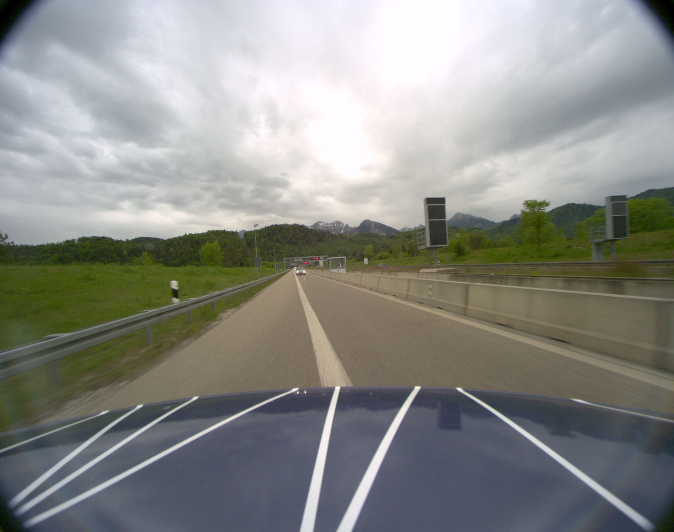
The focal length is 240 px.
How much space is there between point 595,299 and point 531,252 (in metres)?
30.0

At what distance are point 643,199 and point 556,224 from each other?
340 inches

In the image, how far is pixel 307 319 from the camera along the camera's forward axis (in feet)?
25.0

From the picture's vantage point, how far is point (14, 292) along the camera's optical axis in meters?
9.20

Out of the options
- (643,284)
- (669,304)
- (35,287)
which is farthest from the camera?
(35,287)

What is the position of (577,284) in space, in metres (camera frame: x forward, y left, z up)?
(7.24, -7.31, -0.48)

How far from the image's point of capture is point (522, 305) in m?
4.92

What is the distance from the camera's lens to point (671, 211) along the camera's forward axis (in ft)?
93.1

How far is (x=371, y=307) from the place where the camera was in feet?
30.2

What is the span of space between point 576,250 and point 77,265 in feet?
149

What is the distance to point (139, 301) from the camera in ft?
37.6

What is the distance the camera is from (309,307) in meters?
9.71

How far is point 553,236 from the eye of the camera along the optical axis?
34.4 metres

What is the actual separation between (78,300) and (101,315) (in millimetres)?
2590

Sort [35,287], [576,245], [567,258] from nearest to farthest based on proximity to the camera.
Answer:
[35,287] → [567,258] → [576,245]

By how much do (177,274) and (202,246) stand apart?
3313cm

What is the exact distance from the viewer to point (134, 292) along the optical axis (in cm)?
1301

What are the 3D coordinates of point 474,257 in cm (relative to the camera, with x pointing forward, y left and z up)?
(3974, -2290, 189)

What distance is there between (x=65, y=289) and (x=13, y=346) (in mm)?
6960

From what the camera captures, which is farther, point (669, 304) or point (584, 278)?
point (584, 278)

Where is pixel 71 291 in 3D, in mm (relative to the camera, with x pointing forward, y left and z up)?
(10865, 12231, -1047)

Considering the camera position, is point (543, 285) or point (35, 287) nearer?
point (543, 285)

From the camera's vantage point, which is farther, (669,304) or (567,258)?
(567,258)
